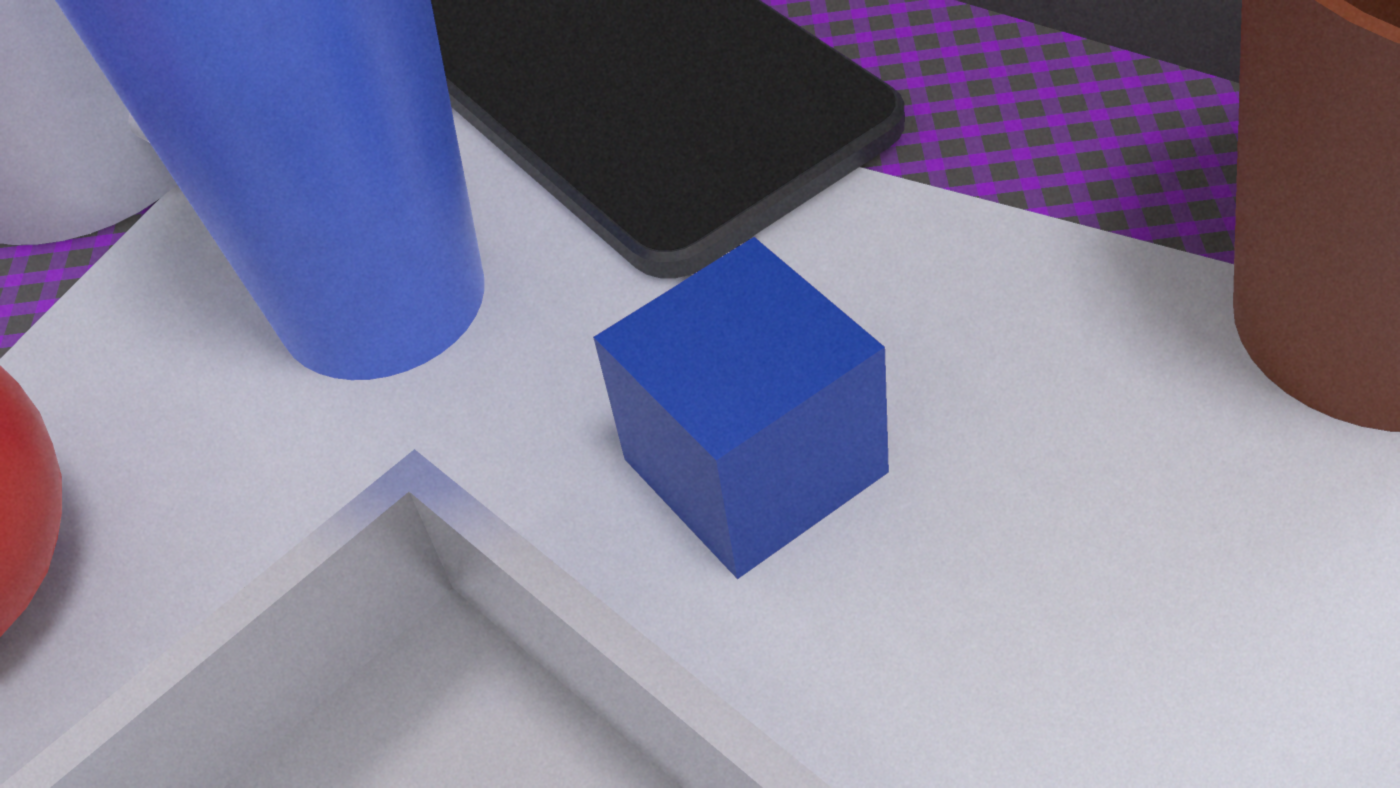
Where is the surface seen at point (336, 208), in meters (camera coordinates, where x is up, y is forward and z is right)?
(0.034, 0.273, -0.066)

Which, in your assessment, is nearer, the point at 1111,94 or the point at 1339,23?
the point at 1339,23

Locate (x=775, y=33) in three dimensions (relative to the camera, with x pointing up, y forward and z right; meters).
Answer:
(0.086, 0.360, 0.018)

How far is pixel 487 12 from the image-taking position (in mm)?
379

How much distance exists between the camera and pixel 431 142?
28.2 cm

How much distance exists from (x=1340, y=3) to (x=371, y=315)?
7.19 inches

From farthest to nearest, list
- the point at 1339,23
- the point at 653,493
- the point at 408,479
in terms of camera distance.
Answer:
the point at 653,493
the point at 408,479
the point at 1339,23

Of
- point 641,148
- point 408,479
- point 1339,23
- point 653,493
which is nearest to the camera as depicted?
point 1339,23

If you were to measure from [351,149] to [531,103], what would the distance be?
3.74 inches

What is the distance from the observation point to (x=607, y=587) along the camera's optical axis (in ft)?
0.906

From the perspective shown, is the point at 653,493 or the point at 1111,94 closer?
the point at 653,493

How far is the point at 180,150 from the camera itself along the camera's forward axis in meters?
0.263

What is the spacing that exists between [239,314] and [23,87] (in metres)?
0.066

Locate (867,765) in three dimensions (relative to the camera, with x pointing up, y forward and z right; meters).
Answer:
(-0.061, 0.248, 0.028)

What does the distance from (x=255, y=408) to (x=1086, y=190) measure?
0.184m

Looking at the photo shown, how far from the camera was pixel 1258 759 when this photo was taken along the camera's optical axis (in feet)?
0.791

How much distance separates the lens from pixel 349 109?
259mm

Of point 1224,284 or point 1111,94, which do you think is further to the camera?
point 1111,94

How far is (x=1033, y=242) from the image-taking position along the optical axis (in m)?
0.318

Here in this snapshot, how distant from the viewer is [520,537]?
0.244 metres

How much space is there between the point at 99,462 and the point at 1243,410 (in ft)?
0.749

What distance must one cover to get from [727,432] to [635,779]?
0.059m

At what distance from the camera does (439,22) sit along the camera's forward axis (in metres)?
0.379
